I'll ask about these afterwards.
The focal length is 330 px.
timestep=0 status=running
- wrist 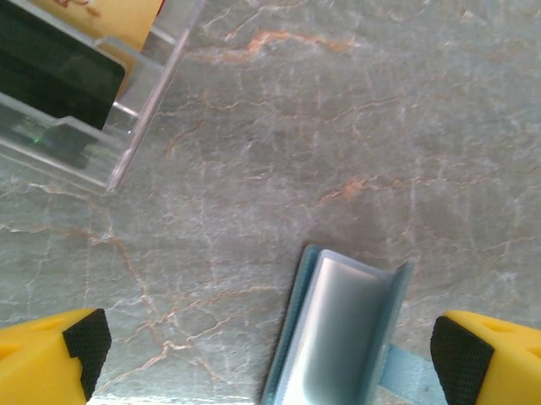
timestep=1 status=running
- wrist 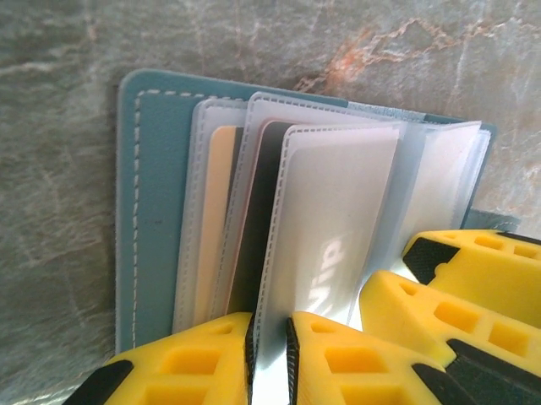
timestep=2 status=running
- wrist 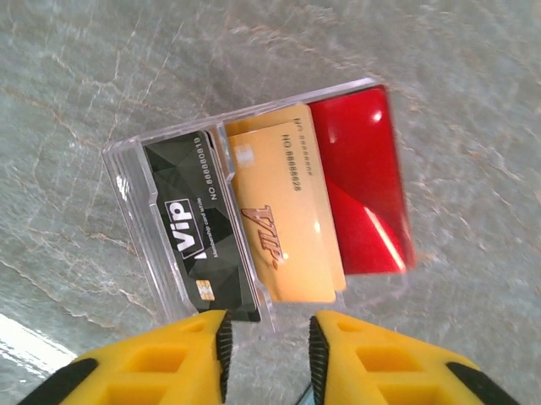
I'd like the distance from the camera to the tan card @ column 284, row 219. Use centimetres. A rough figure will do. 15 centimeters
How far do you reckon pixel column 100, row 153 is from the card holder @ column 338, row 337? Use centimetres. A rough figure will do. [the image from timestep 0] 18 centimeters
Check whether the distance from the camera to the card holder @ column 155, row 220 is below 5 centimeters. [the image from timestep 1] no
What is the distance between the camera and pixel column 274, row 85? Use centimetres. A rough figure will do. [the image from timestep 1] 8 centimeters
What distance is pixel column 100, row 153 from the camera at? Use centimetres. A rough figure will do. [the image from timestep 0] 16 centimeters
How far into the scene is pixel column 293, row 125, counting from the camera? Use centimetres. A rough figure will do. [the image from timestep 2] 14 centimeters
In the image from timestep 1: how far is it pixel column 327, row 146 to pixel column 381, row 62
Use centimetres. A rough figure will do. 4 centimeters
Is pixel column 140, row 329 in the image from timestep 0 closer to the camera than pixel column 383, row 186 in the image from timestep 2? no
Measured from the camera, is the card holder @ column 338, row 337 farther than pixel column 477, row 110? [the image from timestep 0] no
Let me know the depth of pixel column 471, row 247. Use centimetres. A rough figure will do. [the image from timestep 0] 29 centimeters
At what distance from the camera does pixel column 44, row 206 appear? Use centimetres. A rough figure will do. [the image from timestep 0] 15 centimeters
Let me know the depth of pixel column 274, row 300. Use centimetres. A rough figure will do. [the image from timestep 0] 20 centimeters
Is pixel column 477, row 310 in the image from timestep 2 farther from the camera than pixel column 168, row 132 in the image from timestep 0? yes
